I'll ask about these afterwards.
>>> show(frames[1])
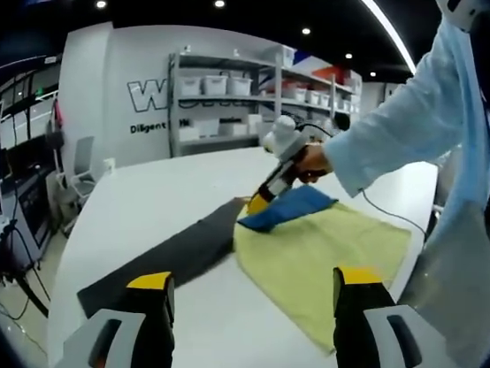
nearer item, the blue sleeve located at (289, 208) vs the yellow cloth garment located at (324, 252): the yellow cloth garment
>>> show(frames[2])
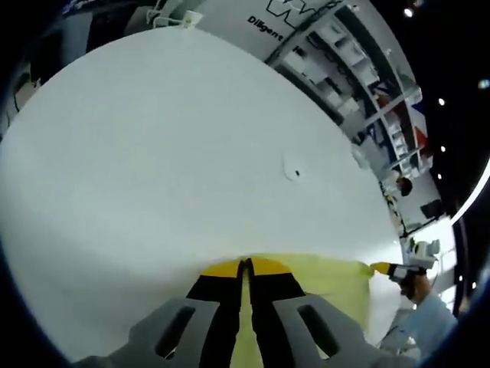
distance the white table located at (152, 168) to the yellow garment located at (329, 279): 26.1 centimetres
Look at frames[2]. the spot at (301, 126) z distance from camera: 40.0 centimetres
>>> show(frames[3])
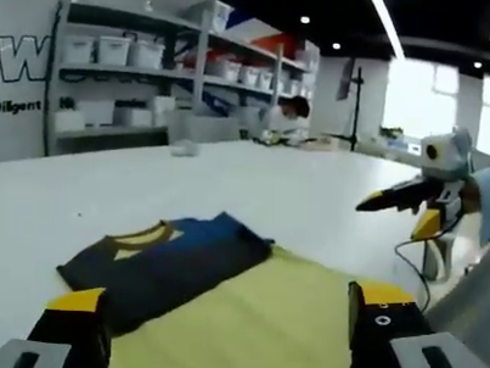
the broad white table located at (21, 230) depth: 34.1 centimetres
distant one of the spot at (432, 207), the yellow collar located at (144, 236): the yellow collar located at (144, 236)
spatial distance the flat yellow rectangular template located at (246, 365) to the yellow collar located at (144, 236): 29.0 centimetres
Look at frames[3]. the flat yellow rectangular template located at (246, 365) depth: 21.8 centimetres
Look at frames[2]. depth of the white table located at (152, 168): 13.3 centimetres
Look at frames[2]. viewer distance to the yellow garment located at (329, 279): 18.2 centimetres
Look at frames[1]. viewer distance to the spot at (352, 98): 387.4 centimetres
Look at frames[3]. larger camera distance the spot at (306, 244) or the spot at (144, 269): the spot at (306, 244)
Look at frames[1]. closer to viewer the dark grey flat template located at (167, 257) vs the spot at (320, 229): the dark grey flat template located at (167, 257)
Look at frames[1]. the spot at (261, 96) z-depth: 239.5 centimetres
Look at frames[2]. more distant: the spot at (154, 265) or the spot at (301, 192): the spot at (301, 192)
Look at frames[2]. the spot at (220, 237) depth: 14.3 centimetres
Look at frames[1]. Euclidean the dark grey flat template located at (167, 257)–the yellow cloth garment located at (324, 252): 29.0 centimetres
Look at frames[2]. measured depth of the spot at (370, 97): 139.6 centimetres
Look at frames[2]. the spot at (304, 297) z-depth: 6.0 centimetres
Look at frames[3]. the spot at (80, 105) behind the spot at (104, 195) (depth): 132.9 centimetres
